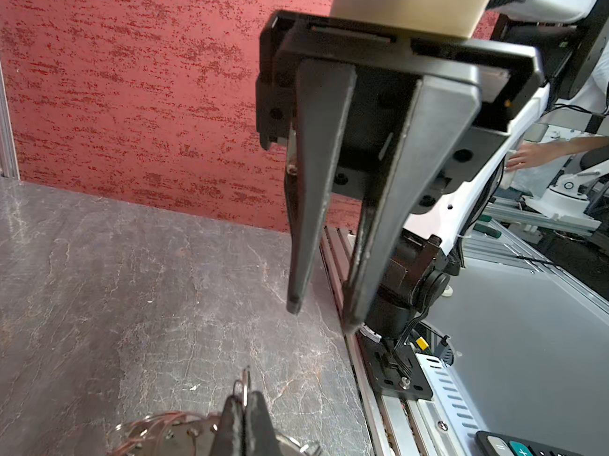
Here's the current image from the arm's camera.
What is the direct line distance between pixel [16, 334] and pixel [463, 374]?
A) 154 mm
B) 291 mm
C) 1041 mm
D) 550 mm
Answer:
D)
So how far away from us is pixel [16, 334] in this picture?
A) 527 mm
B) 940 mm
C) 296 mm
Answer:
C)
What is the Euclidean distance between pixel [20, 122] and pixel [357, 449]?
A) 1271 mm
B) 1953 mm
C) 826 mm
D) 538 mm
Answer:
C)
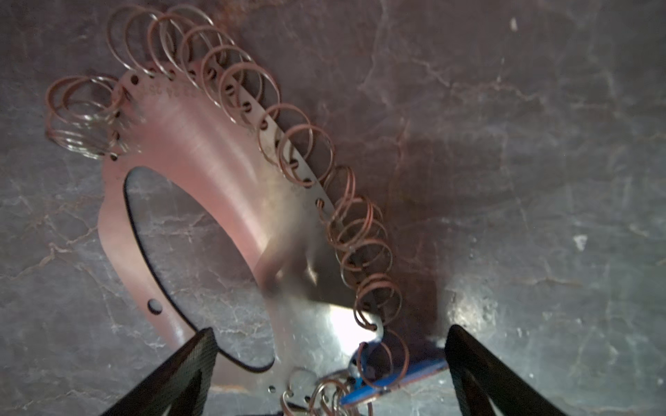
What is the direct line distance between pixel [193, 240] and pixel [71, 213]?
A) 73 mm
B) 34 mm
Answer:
A)
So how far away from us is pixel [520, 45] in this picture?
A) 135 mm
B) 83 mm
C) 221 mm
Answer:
B)
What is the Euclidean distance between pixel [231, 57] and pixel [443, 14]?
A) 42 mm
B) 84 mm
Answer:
B)
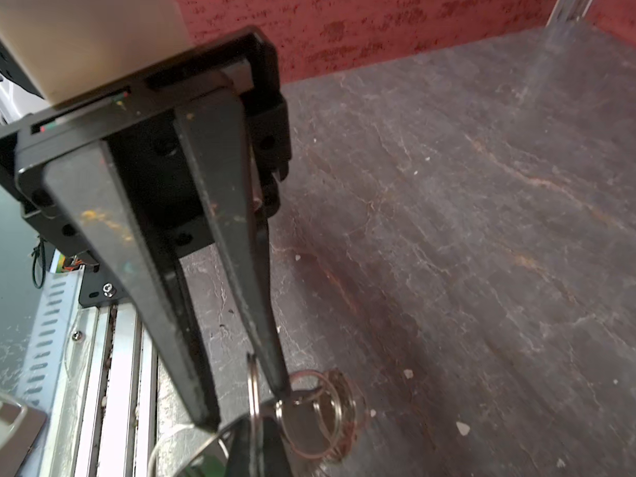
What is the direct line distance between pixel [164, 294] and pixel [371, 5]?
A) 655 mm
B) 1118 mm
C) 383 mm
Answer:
A)
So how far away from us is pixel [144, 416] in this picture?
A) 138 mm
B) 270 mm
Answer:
B)
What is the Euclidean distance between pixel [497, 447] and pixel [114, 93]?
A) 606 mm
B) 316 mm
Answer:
B)
